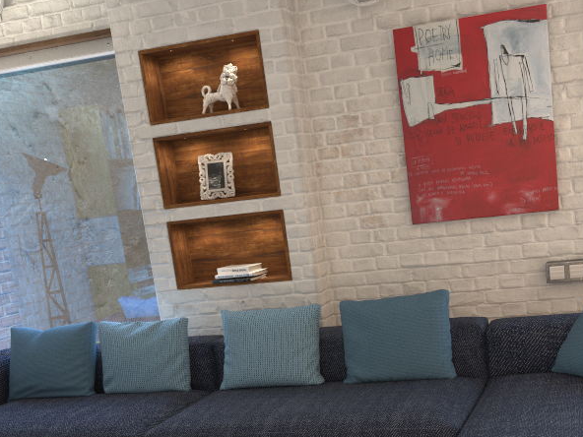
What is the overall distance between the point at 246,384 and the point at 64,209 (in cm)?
183

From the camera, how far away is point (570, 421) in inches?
117

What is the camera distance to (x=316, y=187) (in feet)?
15.4

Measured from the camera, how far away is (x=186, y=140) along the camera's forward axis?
194 inches

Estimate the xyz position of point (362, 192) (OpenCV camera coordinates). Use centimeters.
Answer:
(38, -13, 459)

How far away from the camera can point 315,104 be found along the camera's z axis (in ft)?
15.3

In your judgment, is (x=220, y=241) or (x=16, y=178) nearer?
(x=220, y=241)

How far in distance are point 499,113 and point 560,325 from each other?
110cm

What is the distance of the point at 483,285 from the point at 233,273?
52.5 inches

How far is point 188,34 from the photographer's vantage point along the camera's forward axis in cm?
469

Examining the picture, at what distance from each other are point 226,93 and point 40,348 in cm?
168

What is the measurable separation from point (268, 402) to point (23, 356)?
5.24 feet

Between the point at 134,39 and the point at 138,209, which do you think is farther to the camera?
the point at 138,209

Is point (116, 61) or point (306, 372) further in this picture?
point (116, 61)

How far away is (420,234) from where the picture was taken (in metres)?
4.50

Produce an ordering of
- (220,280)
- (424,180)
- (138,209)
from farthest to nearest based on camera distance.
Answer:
(138,209), (220,280), (424,180)

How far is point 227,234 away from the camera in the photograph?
4.89 m

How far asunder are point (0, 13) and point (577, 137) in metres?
3.22

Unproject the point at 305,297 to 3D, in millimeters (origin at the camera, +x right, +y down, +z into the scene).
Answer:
(75, 418, 4566)

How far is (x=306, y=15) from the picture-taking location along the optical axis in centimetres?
463

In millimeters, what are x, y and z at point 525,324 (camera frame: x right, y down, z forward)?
(1089, 483, 3917)

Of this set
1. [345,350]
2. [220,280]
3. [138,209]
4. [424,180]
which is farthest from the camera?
[138,209]

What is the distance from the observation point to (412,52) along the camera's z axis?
174 inches
